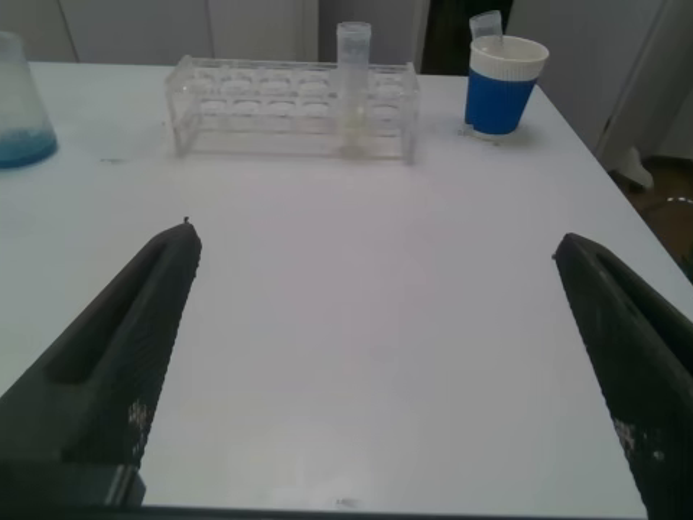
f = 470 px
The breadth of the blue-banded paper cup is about 64 mm.
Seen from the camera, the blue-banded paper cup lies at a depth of 453 mm.
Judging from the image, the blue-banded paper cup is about 104 mm long.
